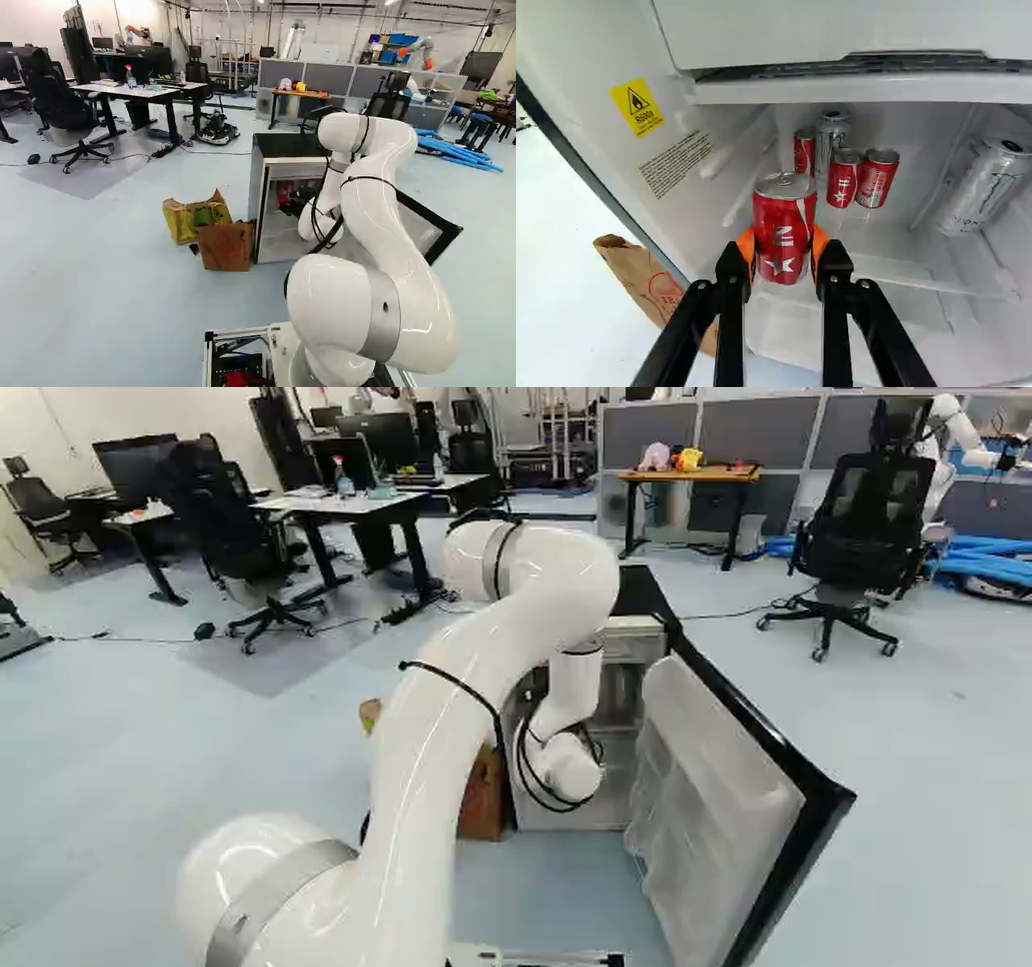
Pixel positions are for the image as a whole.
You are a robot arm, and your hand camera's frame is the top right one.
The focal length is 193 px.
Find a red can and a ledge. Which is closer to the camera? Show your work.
Red can: at (783, 230), depth ≈ 17.1 cm
Ledge: at (838, 90), depth ≈ 13.6 cm
Compare the depths: 13.6 < 17.1
Closer: ledge
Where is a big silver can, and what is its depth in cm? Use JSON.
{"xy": [983, 186], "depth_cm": 25.3}
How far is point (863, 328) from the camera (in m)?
0.117
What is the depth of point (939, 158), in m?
0.412
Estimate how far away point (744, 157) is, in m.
0.306
